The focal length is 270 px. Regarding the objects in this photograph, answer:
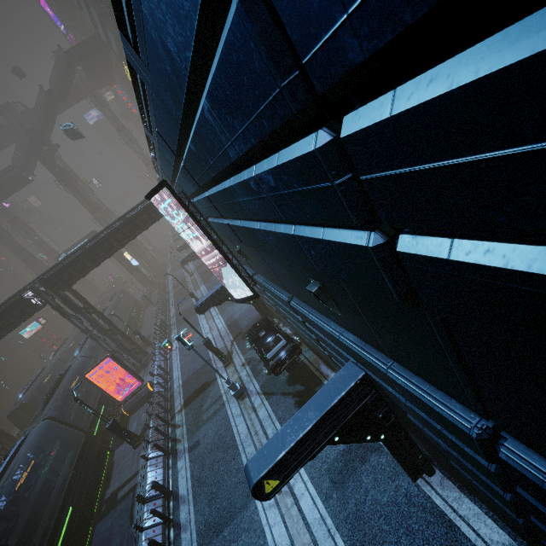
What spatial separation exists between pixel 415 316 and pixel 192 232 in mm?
40702

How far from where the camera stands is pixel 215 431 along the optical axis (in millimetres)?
14789

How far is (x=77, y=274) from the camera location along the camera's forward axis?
75.2ft

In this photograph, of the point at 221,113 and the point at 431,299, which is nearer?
the point at 431,299

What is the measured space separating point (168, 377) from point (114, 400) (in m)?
4.02

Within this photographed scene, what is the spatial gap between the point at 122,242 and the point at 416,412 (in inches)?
990

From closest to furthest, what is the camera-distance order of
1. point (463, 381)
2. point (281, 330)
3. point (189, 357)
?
1. point (463, 381)
2. point (281, 330)
3. point (189, 357)

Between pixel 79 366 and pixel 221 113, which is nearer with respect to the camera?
pixel 221 113

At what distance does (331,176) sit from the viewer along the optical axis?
6.83 feet

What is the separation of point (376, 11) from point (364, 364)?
5.91 meters

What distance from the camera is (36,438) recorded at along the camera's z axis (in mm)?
17203

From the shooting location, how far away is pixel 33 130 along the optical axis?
45.4m

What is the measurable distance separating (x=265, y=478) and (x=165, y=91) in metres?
7.43

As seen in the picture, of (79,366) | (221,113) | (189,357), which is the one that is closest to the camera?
(221,113)

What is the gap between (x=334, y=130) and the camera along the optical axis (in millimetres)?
1931

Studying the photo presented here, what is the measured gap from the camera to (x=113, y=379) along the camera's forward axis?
2562 centimetres

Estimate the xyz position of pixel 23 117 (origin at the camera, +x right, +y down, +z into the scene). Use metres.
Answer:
(-52.47, -32.74, 57.41)

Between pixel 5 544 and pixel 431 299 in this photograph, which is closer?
pixel 431 299

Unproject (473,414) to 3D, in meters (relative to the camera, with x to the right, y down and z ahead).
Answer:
(2.68, 1.89, 3.66)

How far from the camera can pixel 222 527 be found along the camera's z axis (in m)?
10.6

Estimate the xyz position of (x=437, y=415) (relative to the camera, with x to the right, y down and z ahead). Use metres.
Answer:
(2.50, 2.16, 4.16)

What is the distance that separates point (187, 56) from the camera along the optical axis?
8.66ft

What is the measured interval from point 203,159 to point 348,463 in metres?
10.8
